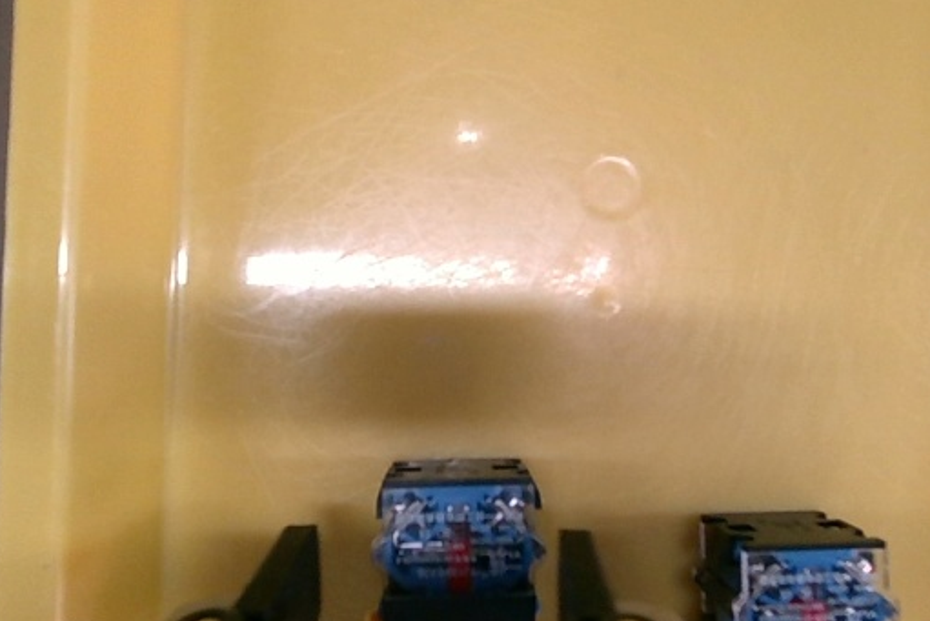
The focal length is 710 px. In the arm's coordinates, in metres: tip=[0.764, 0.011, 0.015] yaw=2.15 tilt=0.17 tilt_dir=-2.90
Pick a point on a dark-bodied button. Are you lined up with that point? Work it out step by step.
Dark-bodied button: pixel (459, 554)
Spot straight below the gripper: (442, 567)
Offset right in the image ≈ 0.004 m
Offset up in the image ≈ 0.007 m
Image right, in the arm's axes = (cos(yaw), sin(yaw)) = (cos(2.15), sin(2.15)) = (-0.547, 0.837)
Image up, in the arm's axes = (-sin(yaw), cos(yaw)) = (-0.837, -0.547)
Move = offset right × image right + offset up × image up = 0.004 × (-0.547, 0.837) + 0.007 × (-0.837, -0.547) = (-0.008, 0.000) m
Goal = tip + move = (0.764, 0.011) + (-0.008, 0.000) = (0.756, 0.011) m
Length of the move = √((-0.008)² + 0.000²) = 0.008 m
Lined up (within 0.02 m)? 0.008 < 0.02, so yes
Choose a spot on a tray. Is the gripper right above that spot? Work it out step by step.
Tray: pixel (448, 144)
Spot straight below the gripper: (442, 567)
Offset right in the image ≈ 0.003 m
Offset up in the image ≈ 0.102 m
Image right, in the arm's axes = (cos(yaw), sin(yaw)) = (cos(2.15), sin(2.15)) = (-0.547, 0.837)
Image up, in the arm's axes = (-sin(yaw), cos(yaw)) = (-0.837, -0.547)
Move = offset right × image right + offset up × image up = 0.003 × (-0.547, 0.837) + 0.102 × (-0.837, -0.547) = (-0.087, -0.053) m
Goal = tip + move = (0.764, 0.011) + (-0.087, -0.053) = (0.677, -0.042) m
Length of the move = √((-0.087)² + (-0.053)²) = 0.102 m
Lined up (within 0.02 m)? 0.102 ≥ 0.02, so no
